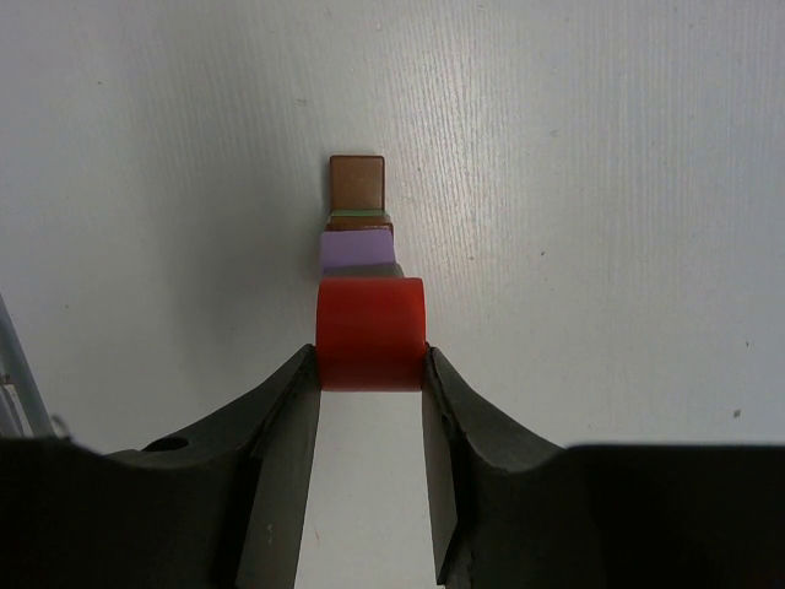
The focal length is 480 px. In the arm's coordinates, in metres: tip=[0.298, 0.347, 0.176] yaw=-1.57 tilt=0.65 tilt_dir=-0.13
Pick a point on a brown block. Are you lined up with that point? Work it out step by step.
Brown block: at (357, 184)
Where the gripper would land if lowered straight down: (372, 355)
Error right in the picture ≈ -0.001 m
Error up in the picture ≈ 0.051 m
Picture right, in the arm's axes = (cos(yaw), sin(yaw)) = (cos(-1.57), sin(-1.57)) = (0.001, -1.000)
Picture up, in the arm's axes = (-sin(yaw), cos(yaw)) = (1.000, 0.001)
Move = error right × picture right + error up × picture up = -0.001 × (0.001, -1.000) + 0.051 × (1.000, 0.001) = (0.051, 0.001) m
New position = tip + move = (0.298, 0.347) + (0.051, 0.001) = (0.349, 0.348) m
Distance to move = √(0.051² + 0.001²) = 0.051 m
Lined up (within 0.02 m)? 0.051 ≥ 0.02, so no
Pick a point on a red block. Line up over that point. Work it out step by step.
Red block: at (371, 333)
Where the gripper would land if lowered straight down: (372, 355)
Error right in the picture ≈ -0.001 m
Error up in the picture ≈ 0.010 m
Picture right, in the arm's axes = (cos(yaw), sin(yaw)) = (cos(-1.57), sin(-1.57)) = (0.001, -1.000)
Picture up, in the arm's axes = (-sin(yaw), cos(yaw)) = (1.000, 0.001)
Move = error right × picture right + error up × picture up = -0.001 × (0.001, -1.000) + 0.010 × (1.000, 0.001) = (0.010, 0.001) m
New position = tip + move = (0.298, 0.347) + (0.010, 0.001) = (0.308, 0.348) m
Distance to move = √(0.010² + 0.001²) = 0.010 m
Lined up before the move (within 0.02 m)? 0.010 < 0.02, so yes
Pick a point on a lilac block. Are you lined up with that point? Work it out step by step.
Lilac block: at (358, 254)
Where the gripper would land if lowered straight down: (372, 355)
Error right in the picture ≈ -0.003 m
Error up in the picture ≈ 0.023 m
Picture right, in the arm's axes = (cos(yaw), sin(yaw)) = (cos(-1.57), sin(-1.57)) = (0.001, -1.000)
Picture up, in the arm's axes = (-sin(yaw), cos(yaw)) = (1.000, 0.001)
Move = error right × picture right + error up × picture up = -0.003 × (0.001, -1.000) + 0.023 × (1.000, 0.001) = (0.023, 0.003) m
New position = tip + move = (0.298, 0.347) + (0.023, 0.003) = (0.321, 0.350) m
Distance to move = √(0.023² + 0.003²) = 0.023 m
Lined up (within 0.02 m)? 0.023 ≥ 0.02, so no
